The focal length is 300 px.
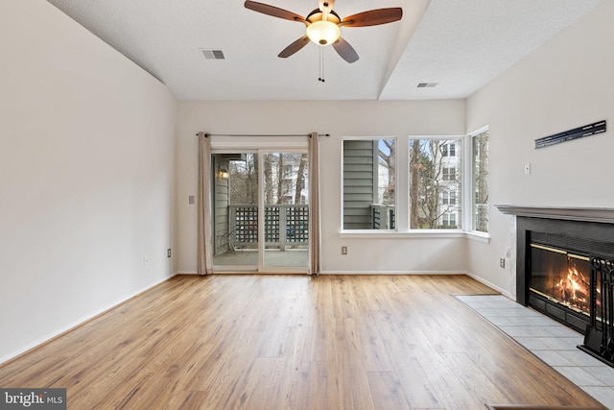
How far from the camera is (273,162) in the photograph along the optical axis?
16.6ft

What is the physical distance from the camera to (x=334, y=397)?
1.82 metres

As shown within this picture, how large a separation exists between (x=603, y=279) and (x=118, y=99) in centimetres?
492

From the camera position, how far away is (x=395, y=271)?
4.89 metres

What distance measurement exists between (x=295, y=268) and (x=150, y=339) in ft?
8.74

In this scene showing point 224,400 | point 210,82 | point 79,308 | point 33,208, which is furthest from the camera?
point 210,82

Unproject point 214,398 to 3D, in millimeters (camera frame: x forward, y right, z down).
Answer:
(1820, -556, 1165)

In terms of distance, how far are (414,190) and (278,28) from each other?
3149 millimetres

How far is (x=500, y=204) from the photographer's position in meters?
3.95

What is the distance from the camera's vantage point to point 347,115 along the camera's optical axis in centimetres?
492

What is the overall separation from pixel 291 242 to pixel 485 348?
3.19m

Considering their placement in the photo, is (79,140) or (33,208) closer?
(33,208)

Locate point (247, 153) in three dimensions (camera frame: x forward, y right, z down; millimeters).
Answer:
(5070, -988, -867)

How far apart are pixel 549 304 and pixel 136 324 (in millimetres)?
4124

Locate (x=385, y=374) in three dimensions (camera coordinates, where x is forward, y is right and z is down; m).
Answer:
(2.06, 0.53, 1.16)

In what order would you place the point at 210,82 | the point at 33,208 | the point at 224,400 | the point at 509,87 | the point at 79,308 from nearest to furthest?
the point at 224,400
the point at 33,208
the point at 79,308
the point at 509,87
the point at 210,82

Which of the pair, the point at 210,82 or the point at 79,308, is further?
the point at 210,82

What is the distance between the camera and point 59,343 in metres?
2.55

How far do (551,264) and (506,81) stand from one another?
7.37ft

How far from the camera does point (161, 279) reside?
449cm

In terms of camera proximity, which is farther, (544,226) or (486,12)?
(544,226)

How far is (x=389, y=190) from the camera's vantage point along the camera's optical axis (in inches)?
199

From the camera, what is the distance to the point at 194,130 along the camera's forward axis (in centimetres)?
498
